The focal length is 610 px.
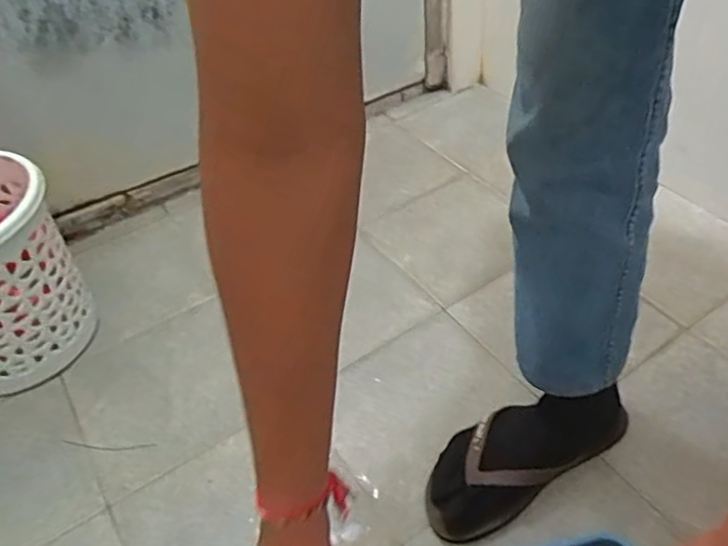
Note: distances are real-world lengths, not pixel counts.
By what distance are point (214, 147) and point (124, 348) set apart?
2.389 ft

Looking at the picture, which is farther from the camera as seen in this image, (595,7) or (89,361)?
(89,361)

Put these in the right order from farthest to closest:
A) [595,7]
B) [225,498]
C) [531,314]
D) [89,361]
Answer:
[89,361]
[225,498]
[531,314]
[595,7]

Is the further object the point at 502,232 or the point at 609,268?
the point at 502,232

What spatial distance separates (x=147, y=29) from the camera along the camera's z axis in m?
1.005

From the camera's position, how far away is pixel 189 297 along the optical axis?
3.193ft

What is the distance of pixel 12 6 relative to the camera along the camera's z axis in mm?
916

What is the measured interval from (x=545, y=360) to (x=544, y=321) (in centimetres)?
5.7

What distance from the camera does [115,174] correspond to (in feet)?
3.569

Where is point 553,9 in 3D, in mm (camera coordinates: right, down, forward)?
(122, -167, 374)

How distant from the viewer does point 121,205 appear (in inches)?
44.93

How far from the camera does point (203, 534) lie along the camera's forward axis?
0.719 meters

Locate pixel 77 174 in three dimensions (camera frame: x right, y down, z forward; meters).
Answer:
(-0.455, -0.160, 1.045)

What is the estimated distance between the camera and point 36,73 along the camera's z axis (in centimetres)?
97.8

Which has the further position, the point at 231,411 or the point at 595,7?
the point at 231,411

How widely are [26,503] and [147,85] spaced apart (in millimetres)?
637

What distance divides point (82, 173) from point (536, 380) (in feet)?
2.652

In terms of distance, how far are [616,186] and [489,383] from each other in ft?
1.351

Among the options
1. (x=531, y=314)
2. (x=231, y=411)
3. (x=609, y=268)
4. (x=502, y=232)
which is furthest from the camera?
(x=502, y=232)

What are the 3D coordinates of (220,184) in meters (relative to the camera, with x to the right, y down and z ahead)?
(-0.064, -0.041, 0.290)

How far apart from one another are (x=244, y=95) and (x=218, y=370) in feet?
2.168

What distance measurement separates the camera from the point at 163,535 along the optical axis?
2.381 feet

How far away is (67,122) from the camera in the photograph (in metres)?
1.011
